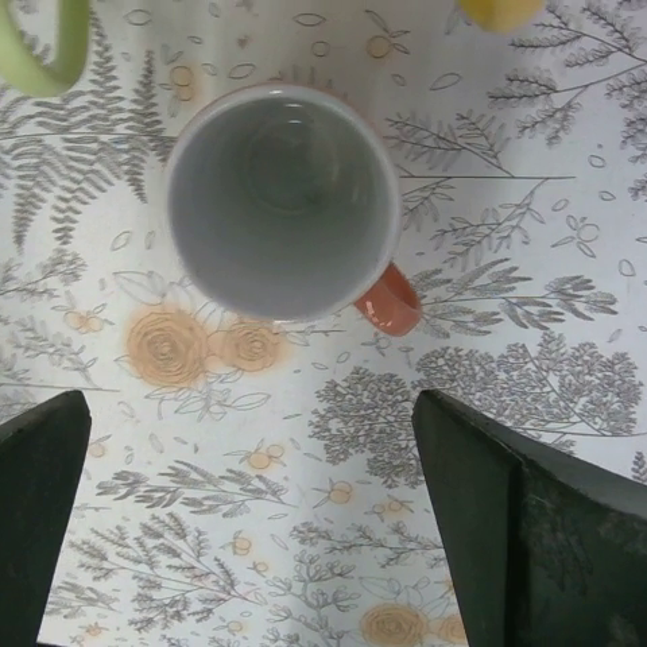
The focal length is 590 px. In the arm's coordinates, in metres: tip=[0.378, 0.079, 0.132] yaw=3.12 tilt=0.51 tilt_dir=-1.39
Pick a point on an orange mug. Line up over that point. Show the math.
Orange mug: pixel (266, 241)
Going straight down, the gripper lands at: (283, 269)
Offset right in the picture ≈ -0.003 m
Offset up in the picture ≈ 0.026 m
Picture right, in the arm's axes = (cos(yaw), sin(yaw)) = (cos(3.12), sin(3.12)) = (-1.000, 0.022)
Picture up, in the arm's axes = (-sin(yaw), cos(yaw)) = (-0.022, -1.000)
Move = offset right · picture right + offset up · picture up = -0.003 · (-1.000, 0.022) + 0.026 · (-0.022, -1.000) = (0.002, -0.026) m
Goal = tip + move = (0.378, 0.079) + (0.002, -0.026) = (0.380, 0.053) m
Distance to move = √(0.002² + (-0.026)²) = 0.026 m
Lined up already (within 0.02 m)? 0.026 ≥ 0.02, so no
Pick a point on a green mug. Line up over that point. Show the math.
Green mug: pixel (39, 80)
Going straight down, the gripper lands at: (283, 269)
Offset right in the picture ≈ -0.065 m
Offset up in the picture ≈ 0.078 m
Picture right, in the arm's axes = (cos(yaw), sin(yaw)) = (cos(3.12), sin(3.12)) = (-1.000, 0.022)
Picture up, in the arm's axes = (-sin(yaw), cos(yaw)) = (-0.022, -1.000)
Move = offset right · picture right + offset up · picture up = -0.065 · (-1.000, 0.022) + 0.078 · (-0.022, -1.000) = (0.063, -0.079) m
Goal = tip + move = (0.378, 0.079) + (0.063, -0.079) = (0.441, 0.000) m
Distance to move = √(0.063² + (-0.079)²) = 0.101 m
Lined up already (within 0.02 m)? 0.101 ≥ 0.02, so no
